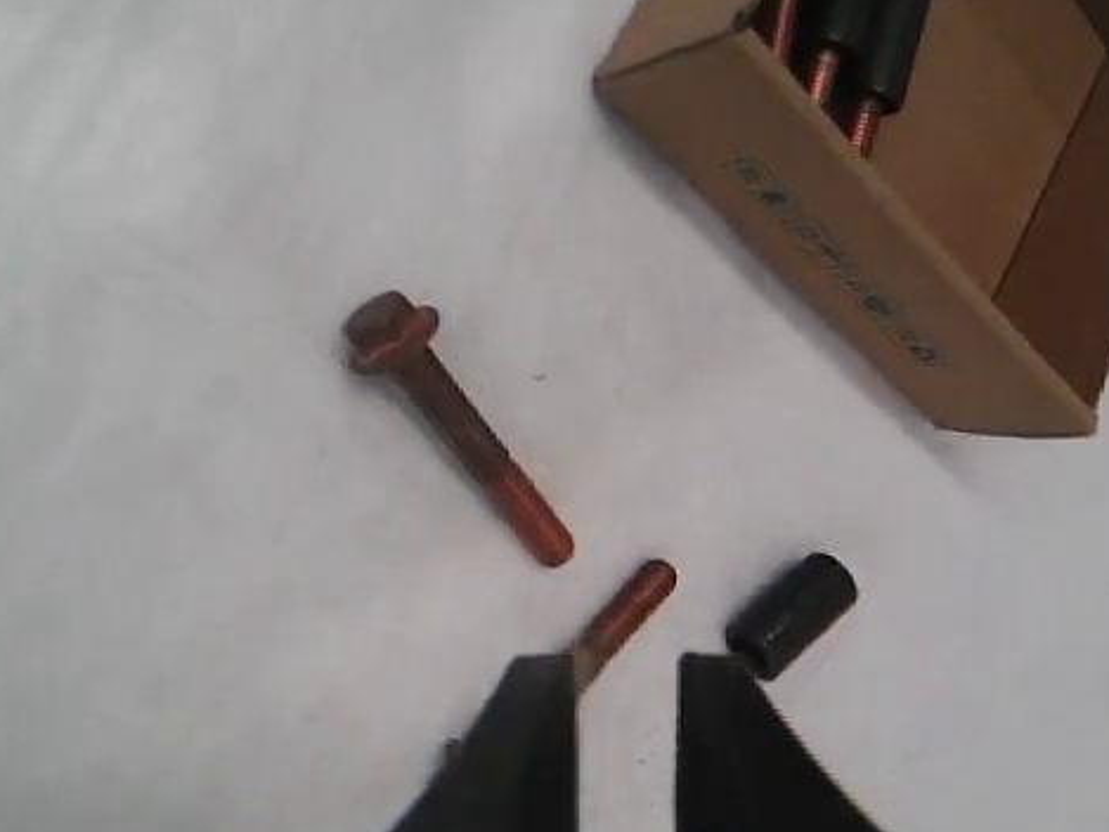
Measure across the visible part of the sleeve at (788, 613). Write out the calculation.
Actual size ≈ 1.8 cm
Opposite edges: (762, 587), (814, 639)
Apparent size = √((814 - 762)² + (639 - 587)²) = 74 px
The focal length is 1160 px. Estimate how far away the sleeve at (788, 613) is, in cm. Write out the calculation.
Distance = focal length × actual size / apparent size = 1160 × 1.8 / 74 = 28.2 cm
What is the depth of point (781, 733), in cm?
9.8
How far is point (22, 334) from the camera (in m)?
0.197
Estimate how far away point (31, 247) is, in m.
0.198
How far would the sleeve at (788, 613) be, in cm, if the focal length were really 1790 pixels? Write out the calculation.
Distance = focal length × actual size / apparent size = 1790 × 1.8 / 74 = 43.5 cm
